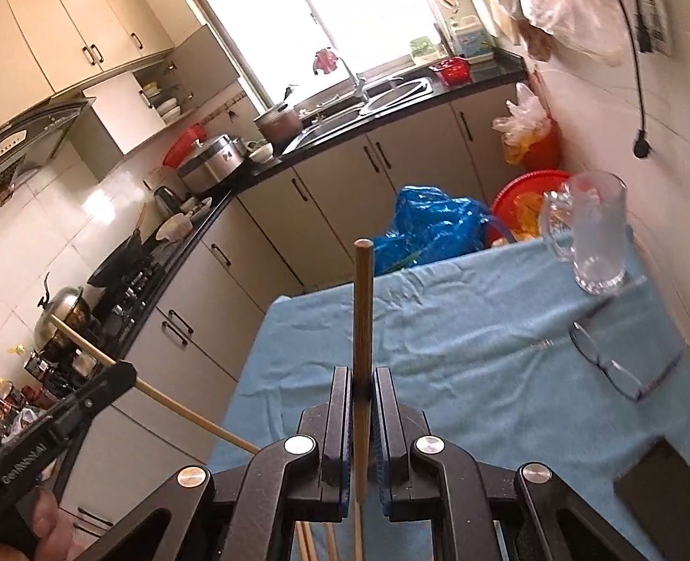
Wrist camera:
**I'd like the distance from the camera to the surface at (500, 208).**
83.3 cm

**I'd like the distance from the camera to the surface at (108, 371).**
16.8 cm

**I'd like the distance from the camera to the surface at (445, 319).**
49.6 cm

**I'd like the distance from the camera to the surface at (384, 307).**
57.7 cm

**I'd like the distance from the camera to the surface at (327, 107).**
175.7 cm

**I'd like the distance from the camera to the surface at (125, 489).**
76.2 cm

**How far back from the lens is the surface at (450, 141)?**
127.1 cm

**Please estimate how far the surface at (445, 319) lies from the surface at (450, 141).**
103.1 cm

